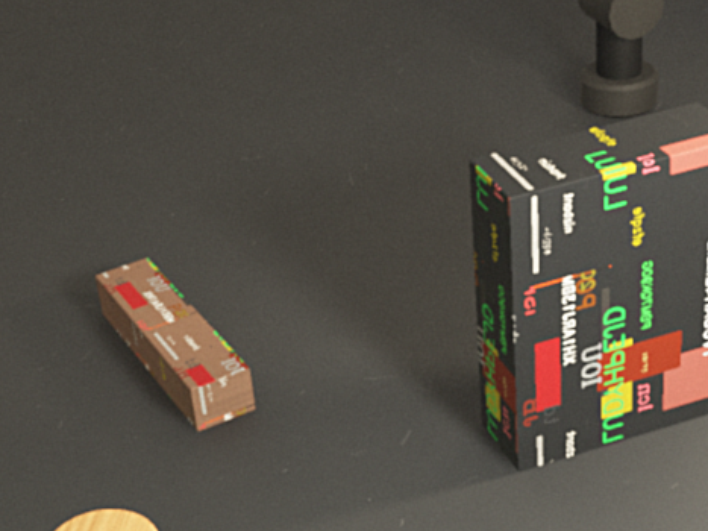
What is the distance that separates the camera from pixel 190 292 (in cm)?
126.7

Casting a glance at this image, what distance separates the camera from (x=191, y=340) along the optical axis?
113.1 centimetres

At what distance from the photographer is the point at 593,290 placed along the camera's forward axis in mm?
973

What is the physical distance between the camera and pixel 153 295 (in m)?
1.192

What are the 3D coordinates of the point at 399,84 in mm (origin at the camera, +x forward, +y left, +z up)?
(1597, -49, 195)

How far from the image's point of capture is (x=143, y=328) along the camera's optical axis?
115.1 centimetres

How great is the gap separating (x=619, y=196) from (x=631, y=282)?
0.068 m

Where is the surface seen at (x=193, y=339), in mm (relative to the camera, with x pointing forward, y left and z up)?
(1132, 123, -56)

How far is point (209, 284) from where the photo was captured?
127.5cm

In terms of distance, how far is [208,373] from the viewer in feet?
3.578

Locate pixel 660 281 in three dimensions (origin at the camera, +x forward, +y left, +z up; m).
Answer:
(0.990, -0.203, -0.011)

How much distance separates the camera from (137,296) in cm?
119.3

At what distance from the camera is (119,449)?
1085mm
